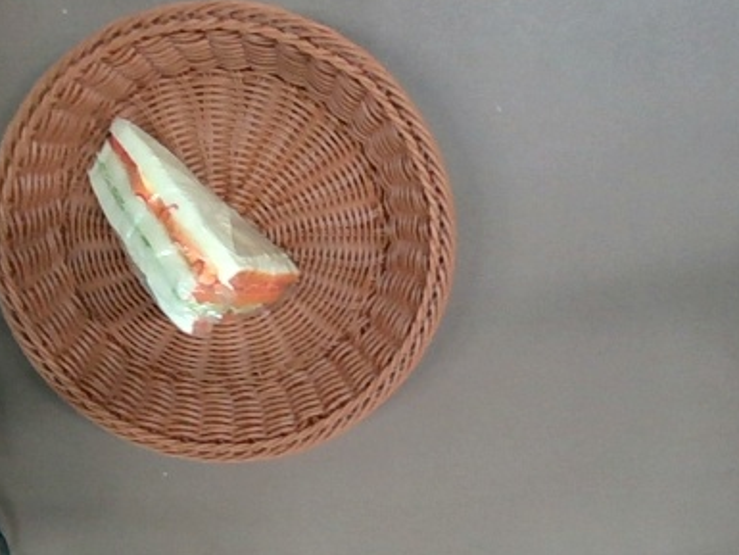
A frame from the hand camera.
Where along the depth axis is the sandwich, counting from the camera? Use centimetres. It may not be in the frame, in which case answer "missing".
Around 42.2 centimeters

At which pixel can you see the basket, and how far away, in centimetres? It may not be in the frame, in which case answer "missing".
(367,361), 50.5 centimeters

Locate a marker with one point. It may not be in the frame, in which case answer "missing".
missing

